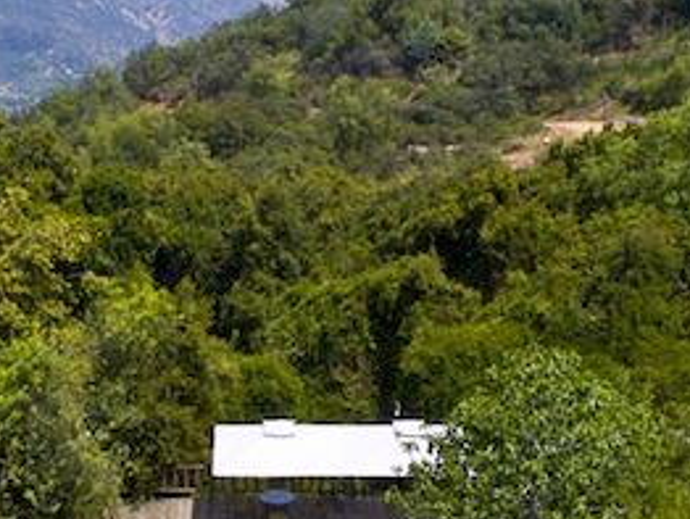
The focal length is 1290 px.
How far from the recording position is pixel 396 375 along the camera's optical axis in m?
24.5

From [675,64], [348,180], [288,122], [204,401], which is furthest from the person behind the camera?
[288,122]

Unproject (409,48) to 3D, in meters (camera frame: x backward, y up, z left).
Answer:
(-80.50, 12.77, -3.88)

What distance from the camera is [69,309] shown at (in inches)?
891

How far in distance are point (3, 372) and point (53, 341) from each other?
316 centimetres

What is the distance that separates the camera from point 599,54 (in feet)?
252

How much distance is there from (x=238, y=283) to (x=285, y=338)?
5.24 m

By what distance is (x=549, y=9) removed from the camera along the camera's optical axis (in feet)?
261

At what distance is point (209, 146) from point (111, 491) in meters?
52.6

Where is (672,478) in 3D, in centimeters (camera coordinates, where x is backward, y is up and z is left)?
(-1624, -275, -412)

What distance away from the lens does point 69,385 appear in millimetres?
16266

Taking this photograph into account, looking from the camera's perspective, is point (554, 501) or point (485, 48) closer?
point (554, 501)

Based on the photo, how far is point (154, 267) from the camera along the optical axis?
1164 inches

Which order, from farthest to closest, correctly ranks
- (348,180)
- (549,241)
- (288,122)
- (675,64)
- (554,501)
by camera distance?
(288,122), (675,64), (348,180), (549,241), (554,501)

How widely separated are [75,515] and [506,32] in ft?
222

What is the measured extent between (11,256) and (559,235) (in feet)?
38.1

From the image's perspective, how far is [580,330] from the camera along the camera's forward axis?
67.8 feet

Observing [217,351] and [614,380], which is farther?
[217,351]

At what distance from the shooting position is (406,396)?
21392 mm

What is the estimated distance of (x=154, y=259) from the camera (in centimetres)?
2926

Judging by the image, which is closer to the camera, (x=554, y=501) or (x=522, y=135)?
(x=554, y=501)

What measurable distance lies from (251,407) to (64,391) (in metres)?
5.70

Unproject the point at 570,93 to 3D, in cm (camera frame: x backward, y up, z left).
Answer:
(-6974, 865, -1182)
